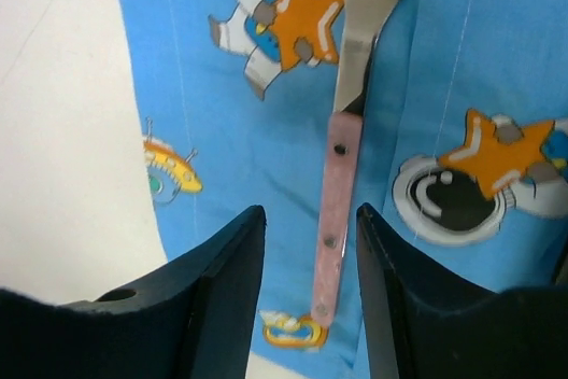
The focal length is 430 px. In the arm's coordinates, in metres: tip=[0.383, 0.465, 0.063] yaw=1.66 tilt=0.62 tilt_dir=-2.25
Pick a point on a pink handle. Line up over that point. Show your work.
Pink handle: at (345, 126)
Going straight down, the gripper lands at: (335, 186)
Offset right in the picture ≈ 0.005 m
Offset up in the picture ≈ 0.026 m
Picture right, in the arm's axes = (cos(yaw), sin(yaw)) = (cos(1.66), sin(1.66)) = (-0.089, 0.996)
Picture up, in the arm's axes = (-sin(yaw), cos(yaw)) = (-0.996, -0.089)
Move = offset right · picture right + offset up · picture up = 0.005 · (-0.089, 0.996) + 0.026 · (-0.996, -0.089) = (-0.026, 0.003) m
Target = tip + move = (0.383, 0.465) + (-0.026, 0.003) = (0.357, 0.468) m
Length of the move = √((-0.026)² + 0.003²) = 0.026 m
Already lined up (within 0.02 m)? 0.026 ≥ 0.02, so no
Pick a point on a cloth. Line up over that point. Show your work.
Cloth: at (529, 24)
Going straight down, the gripper lands at: (335, 186)
Offset right in the picture ≈ 0.058 m
Offset up in the picture ≈ 0.064 m
Picture right, in the arm's axes = (cos(yaw), sin(yaw)) = (cos(1.66), sin(1.66)) = (-0.089, 0.996)
Picture up, in the arm's axes = (-sin(yaw), cos(yaw)) = (-0.996, -0.089)
Move = offset right · picture right + offset up · picture up = 0.058 · (-0.089, 0.996) + 0.064 · (-0.996, -0.089) = (-0.069, 0.052) m
Target = tip + move = (0.383, 0.465) + (-0.069, 0.052) = (0.314, 0.517) m
Length of the move = √((-0.069)² + 0.052²) = 0.086 m
Already lined up (within 0.02 m)? 0.086 ≥ 0.02, so no
